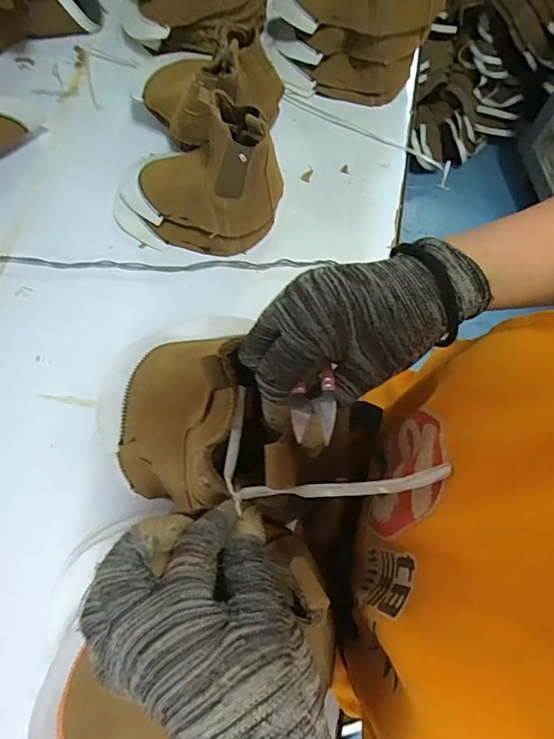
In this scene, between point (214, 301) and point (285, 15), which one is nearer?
point (214, 301)

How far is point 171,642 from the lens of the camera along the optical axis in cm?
20.0

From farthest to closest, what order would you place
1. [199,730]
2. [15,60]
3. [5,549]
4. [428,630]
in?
[15,60] > [5,549] > [428,630] > [199,730]

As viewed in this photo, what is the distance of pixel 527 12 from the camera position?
1.512m

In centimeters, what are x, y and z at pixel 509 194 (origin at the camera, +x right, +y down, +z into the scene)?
(83.8, -62.8, 167.1)

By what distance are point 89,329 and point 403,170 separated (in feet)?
1.785

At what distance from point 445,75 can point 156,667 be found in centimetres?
201.4

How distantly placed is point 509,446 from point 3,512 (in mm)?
621

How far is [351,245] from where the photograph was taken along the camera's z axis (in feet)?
2.321

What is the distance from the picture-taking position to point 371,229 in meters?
0.717

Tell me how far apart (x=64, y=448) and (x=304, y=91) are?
694 millimetres

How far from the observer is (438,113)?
1.750 meters

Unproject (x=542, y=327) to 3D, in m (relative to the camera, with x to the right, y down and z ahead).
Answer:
(0.134, -0.021, 0.235)

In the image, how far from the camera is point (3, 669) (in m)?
0.547

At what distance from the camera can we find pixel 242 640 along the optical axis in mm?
206

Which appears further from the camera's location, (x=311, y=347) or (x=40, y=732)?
(x=40, y=732)

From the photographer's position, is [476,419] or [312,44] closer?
[476,419]

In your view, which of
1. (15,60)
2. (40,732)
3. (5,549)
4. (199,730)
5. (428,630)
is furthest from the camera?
(15,60)

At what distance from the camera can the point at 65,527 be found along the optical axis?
60.0cm

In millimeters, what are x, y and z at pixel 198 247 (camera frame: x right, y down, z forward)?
(-119, -184, 701)

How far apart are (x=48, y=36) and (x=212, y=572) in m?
1.031

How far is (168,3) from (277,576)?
2.885ft

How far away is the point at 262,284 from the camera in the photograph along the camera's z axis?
691 mm
